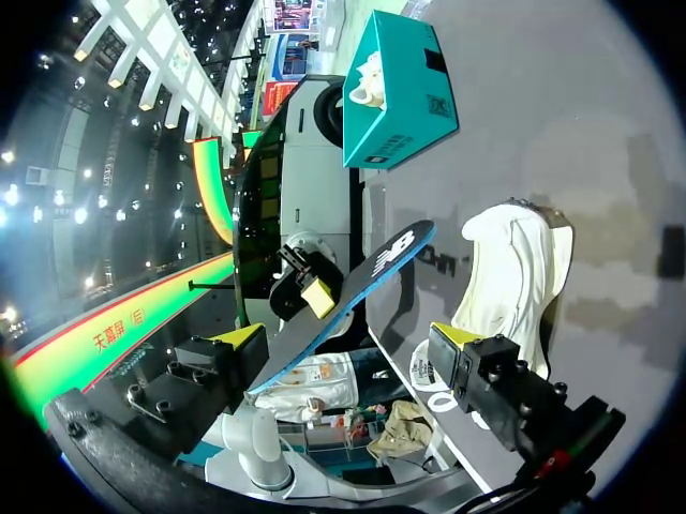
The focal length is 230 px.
> Is the spot at pixel (285, 107) or the spot at pixel (437, 277) the nearer one?
The spot at pixel (437, 277)
> Does the spot at pixel (264, 166) lie farther from the camera than the spot at pixel (438, 241)?
Yep
> how far away is the spot at pixel (485, 263) from the camera in this shot
209mm
> What's the distance between the spot at pixel (507, 91) and the spot at pixel (438, 241)?
310mm
> the depth at the spot at pixel (507, 91)?
198mm
> please estimate depth for the spot at pixel (400, 104)
300mm
